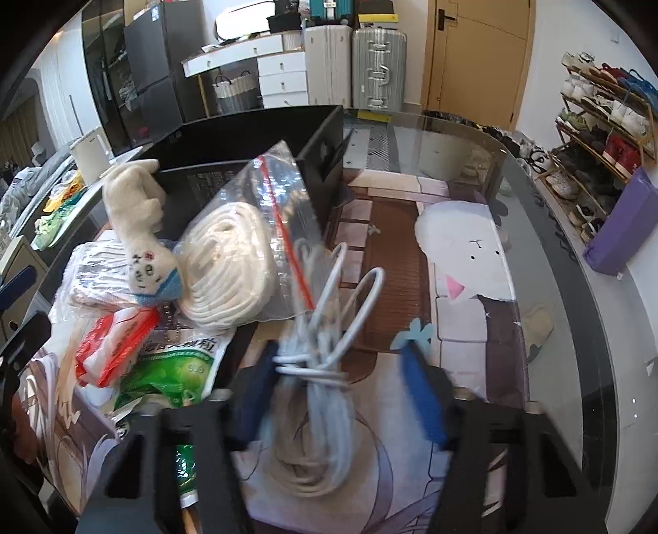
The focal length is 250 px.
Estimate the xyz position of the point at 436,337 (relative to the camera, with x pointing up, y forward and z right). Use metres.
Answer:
(-0.029, 0.134, 0.053)

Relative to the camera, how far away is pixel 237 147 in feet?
0.712

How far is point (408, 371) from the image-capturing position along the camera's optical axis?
0.308ft

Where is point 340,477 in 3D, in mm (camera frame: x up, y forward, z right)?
(-86, 89, -1)

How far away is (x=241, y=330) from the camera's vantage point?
0.136 metres

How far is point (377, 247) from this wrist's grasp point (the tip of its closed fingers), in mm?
81

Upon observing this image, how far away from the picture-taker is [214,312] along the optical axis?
113mm

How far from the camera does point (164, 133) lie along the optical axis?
155.2cm

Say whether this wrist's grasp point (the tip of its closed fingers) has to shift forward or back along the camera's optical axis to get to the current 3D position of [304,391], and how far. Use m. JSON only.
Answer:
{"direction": "back", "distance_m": 0.022}

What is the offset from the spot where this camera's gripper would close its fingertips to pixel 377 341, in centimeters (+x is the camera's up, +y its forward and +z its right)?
(0.6, 0.4, 1.8)

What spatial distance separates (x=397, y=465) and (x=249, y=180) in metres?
0.150

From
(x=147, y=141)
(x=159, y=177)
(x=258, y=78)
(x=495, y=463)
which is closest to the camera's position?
(x=495, y=463)

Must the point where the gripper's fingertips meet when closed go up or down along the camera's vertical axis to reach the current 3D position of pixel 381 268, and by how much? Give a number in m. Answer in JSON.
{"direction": "up", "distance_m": 0.047}

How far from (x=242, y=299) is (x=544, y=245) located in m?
0.260

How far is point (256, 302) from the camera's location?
0.104 m

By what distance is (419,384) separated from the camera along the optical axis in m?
0.082

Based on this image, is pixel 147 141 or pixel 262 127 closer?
pixel 262 127

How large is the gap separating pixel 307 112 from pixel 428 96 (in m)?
2.158

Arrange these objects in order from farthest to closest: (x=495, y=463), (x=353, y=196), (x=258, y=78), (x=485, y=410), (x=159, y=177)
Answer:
(x=258, y=78) → (x=353, y=196) → (x=159, y=177) → (x=495, y=463) → (x=485, y=410)

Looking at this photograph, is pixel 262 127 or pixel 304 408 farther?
pixel 262 127

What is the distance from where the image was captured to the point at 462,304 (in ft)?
0.478

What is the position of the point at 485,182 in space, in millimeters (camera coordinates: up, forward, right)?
(124, 251, 173)

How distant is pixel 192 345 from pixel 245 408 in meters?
0.071

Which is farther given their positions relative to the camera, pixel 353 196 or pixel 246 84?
pixel 246 84

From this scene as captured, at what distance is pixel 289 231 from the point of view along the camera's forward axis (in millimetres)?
102

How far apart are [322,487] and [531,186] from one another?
1.287 feet

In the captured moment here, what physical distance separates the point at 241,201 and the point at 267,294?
0.045m
